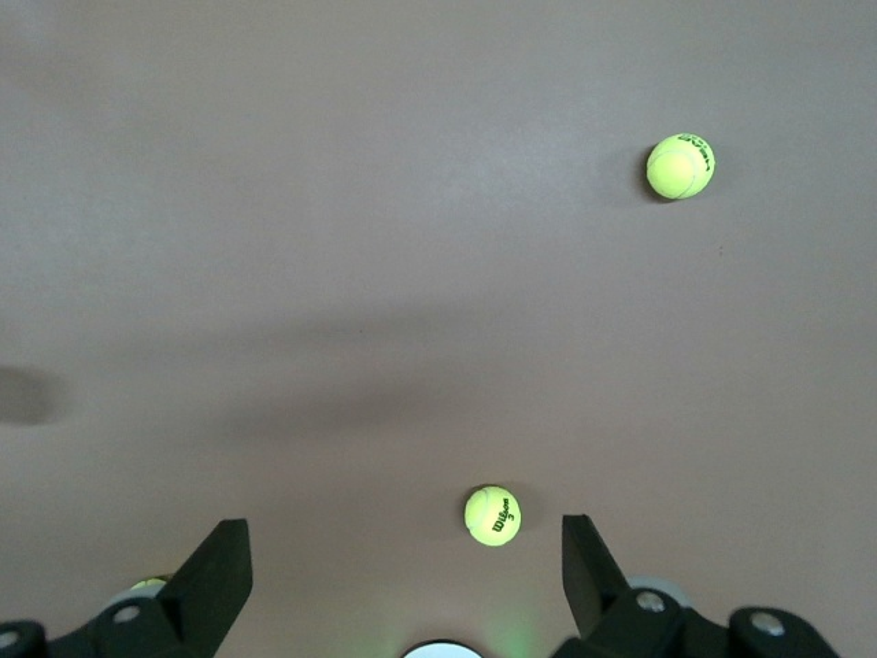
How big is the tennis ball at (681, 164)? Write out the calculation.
True size: about 6.6 cm
Edges: (681, 133), (681, 198)
Size in the image = 198 - 133 = 65 px
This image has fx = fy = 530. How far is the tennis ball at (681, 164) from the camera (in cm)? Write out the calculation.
Depth = focal length * true size / size in the image = 530 * 6.6 / 65 = 53.8 cm
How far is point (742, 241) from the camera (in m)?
0.611
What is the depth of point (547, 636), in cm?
71.7
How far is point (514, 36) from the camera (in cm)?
57.4
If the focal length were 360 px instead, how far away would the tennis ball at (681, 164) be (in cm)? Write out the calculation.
Depth = focal length * true size / size in the image = 360 * 6.6 / 65 = 36.6 cm
